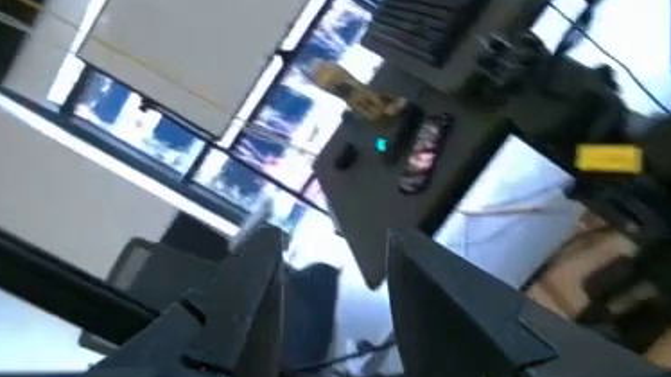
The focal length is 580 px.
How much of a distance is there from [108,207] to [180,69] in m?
1.090

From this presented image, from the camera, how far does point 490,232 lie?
0.881 meters

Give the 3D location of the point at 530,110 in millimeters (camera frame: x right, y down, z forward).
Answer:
(138, -56, 425)

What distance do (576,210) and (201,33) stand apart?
8.377 ft

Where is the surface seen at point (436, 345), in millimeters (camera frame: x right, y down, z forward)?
(14, 22, 83)

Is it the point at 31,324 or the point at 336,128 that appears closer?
the point at 336,128

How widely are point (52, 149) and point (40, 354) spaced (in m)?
1.264

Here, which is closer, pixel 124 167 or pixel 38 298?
pixel 38 298

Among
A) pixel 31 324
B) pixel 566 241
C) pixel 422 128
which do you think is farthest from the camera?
pixel 31 324

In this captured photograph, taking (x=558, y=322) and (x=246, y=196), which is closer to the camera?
(x=558, y=322)

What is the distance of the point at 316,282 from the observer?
2006mm

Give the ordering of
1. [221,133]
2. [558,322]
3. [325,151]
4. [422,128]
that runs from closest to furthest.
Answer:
1. [558,322]
2. [422,128]
3. [325,151]
4. [221,133]

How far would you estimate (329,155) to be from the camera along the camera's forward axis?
141.6cm

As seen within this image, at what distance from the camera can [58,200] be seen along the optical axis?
3.449 m

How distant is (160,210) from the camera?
359.7cm

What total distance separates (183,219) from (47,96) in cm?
110.1

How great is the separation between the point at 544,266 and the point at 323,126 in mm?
2713

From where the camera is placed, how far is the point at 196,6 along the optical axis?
9.503ft

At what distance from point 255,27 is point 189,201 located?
122.2 centimetres

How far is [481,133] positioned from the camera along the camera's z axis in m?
0.904

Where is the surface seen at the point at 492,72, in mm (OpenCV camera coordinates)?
(177, -132, 670)

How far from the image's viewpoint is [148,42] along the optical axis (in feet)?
9.603

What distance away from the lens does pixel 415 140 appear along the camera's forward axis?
1.054m
